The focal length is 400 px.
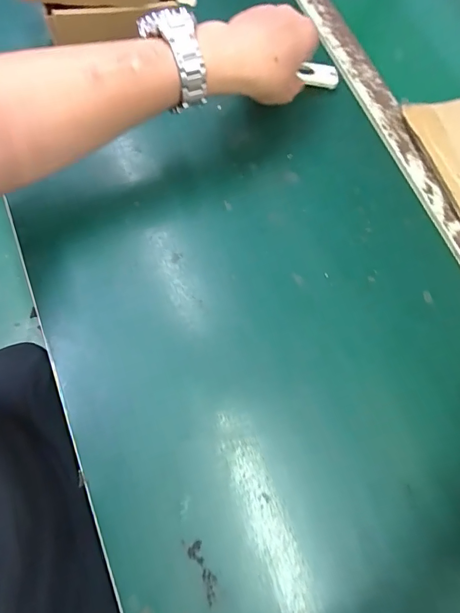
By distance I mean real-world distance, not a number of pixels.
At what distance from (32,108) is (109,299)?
0.545ft

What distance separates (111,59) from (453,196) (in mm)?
364

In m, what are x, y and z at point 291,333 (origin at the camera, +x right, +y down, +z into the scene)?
(0.056, 0.025, 0.385)

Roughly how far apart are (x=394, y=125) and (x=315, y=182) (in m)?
0.124

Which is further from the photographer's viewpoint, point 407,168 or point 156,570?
point 407,168

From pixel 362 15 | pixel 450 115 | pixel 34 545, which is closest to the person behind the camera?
pixel 34 545

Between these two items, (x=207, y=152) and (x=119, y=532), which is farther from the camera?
(x=207, y=152)

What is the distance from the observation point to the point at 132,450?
1.088 feet

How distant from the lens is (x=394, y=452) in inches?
14.43

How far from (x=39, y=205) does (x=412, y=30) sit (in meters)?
0.772

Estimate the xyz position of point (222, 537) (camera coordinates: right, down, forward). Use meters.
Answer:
(-0.007, 0.181, 0.318)

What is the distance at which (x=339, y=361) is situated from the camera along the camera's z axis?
386mm

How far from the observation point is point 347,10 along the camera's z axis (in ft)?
2.502

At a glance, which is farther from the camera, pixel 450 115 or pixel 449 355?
pixel 450 115

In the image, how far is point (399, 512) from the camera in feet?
1.171

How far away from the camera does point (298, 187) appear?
0.421 metres

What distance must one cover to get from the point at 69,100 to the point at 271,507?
0.349 m

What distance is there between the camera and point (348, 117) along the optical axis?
0.444 metres

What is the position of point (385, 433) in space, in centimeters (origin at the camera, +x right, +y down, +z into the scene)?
(13.6, 11.2, 37.1)

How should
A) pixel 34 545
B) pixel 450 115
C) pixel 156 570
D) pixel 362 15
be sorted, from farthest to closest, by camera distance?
pixel 362 15, pixel 450 115, pixel 34 545, pixel 156 570

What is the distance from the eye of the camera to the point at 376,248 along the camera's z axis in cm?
40.8

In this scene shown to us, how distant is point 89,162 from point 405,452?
40.6cm

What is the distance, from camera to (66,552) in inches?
15.16
